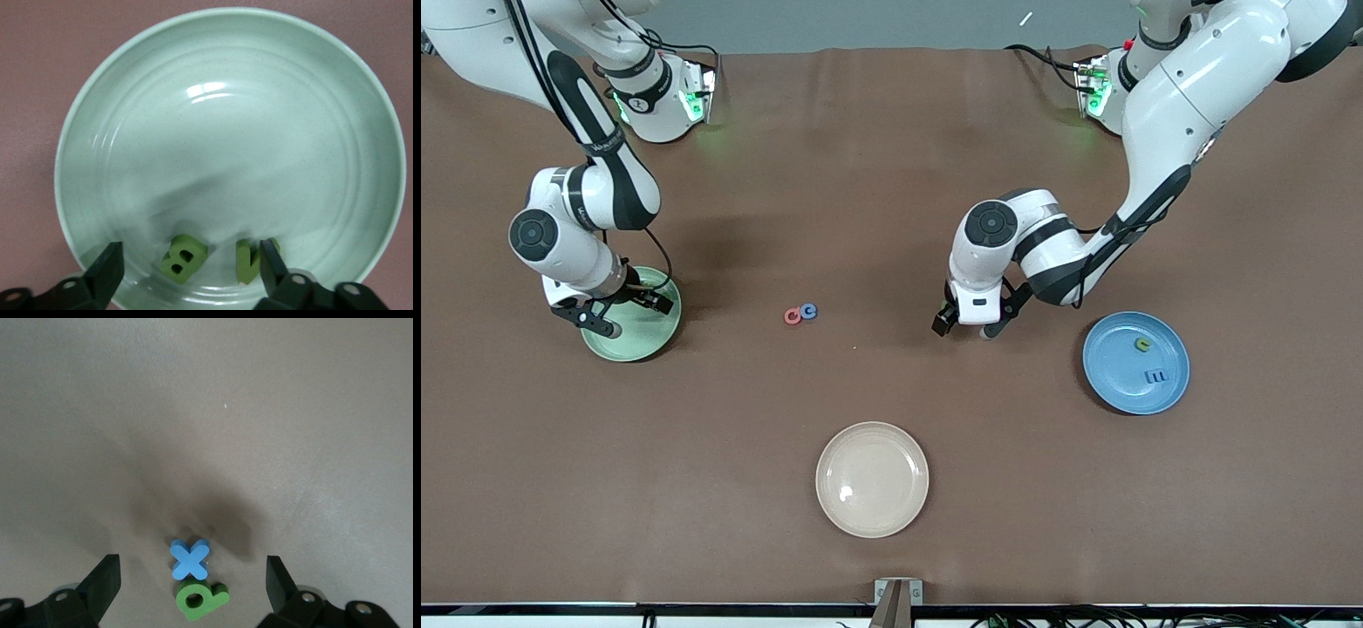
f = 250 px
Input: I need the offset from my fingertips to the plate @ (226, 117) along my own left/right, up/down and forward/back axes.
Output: 0.9 inches right, 3.3 inches up and 0.0 inches back in the gripper frame.
